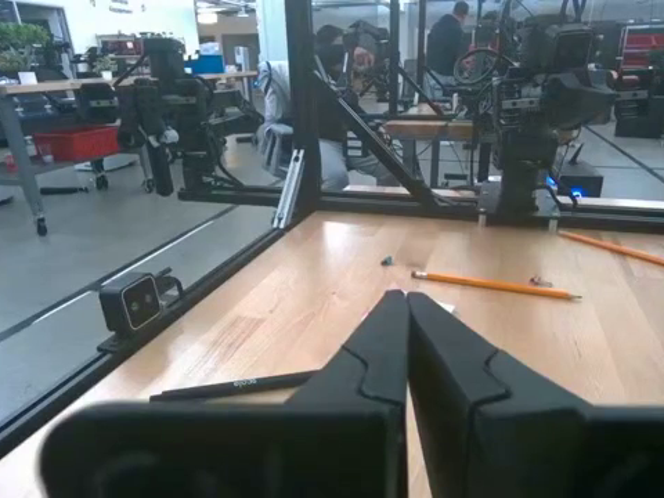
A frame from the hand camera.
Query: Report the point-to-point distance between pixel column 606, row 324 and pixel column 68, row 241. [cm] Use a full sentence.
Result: Going straight from pixel column 606, row 324 to pixel column 68, row 241 covers 323.2 centimetres.
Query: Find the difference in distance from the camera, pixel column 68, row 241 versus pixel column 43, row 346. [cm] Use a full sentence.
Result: Along the optical axis, pixel column 68, row 241 is offset behind pixel column 43, row 346 by 108.9 centimetres.
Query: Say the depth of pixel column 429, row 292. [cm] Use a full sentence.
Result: Looking through the camera, pixel column 429, row 292 is about 50.7 centimetres away.
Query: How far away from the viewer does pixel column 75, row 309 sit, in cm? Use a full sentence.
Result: In camera coordinates, pixel column 75, row 309 has a depth of 218.0 centimetres.
